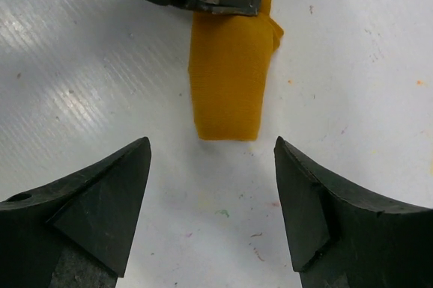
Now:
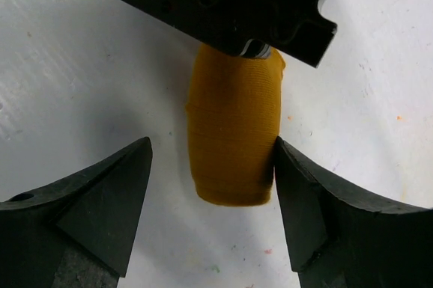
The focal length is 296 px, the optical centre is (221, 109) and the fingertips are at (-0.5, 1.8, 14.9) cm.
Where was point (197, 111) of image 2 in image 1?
[194, 69]
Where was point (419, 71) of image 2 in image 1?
out of view
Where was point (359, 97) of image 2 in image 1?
[368, 62]
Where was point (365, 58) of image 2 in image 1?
[372, 23]
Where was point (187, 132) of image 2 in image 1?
[190, 88]
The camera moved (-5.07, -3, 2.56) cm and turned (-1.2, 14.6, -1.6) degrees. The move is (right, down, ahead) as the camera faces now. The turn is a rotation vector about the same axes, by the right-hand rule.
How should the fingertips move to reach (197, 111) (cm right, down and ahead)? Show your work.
Same point in image 1: (194, 69)
Lens distortion: small
Without the rotation = (194, 69) rotated by (1.2, -14.6, 1.6) degrees = (115, 58)
Shift in x = 115 − 197 = -82 px
Pixels from centre = 115 − 221 = -106 px
Depth = (focal length × move right − pixels from centre × move ahead) ÷ shift = (296 × (-5.07) − (-106) × 2.56) ÷ (-82) = (-1500.72 − (-271.36)) ÷ (-82) = -1229.36 ÷ (-82) = 15.0 cm
Right of the camera = (x − centre x) × depth ÷ focal length = (197 − 221) × 15.0 ÷ 296 = -1.2 cm
Down from the camera = (y − centre y) × depth ÷ focal length = (111 − 109) × 15.0 ÷ 296 = 0.1 cm
Offset = (right, down, depth) − fingertips = (-1.2, 0.1, 15.0) − (-0.5, 1.8, 14.9) = (-0.7, -1.7, 0.1) cm
Between the fingers? maybe
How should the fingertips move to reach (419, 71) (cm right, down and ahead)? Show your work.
Same point in image 1: out of view, so can't triangulate
Estimated depth ≈ 24.5 cm
Right of the camera ≈ 16.6 cm
Down from the camera ≈ -3.2 cm
Offset = (right, down, depth) − fingertips = (16.6, -3.2, 24.5) − (-0.5, 1.8, 14.9) = (17.1, -5.0, 9.6) cm
Between the fingers? no
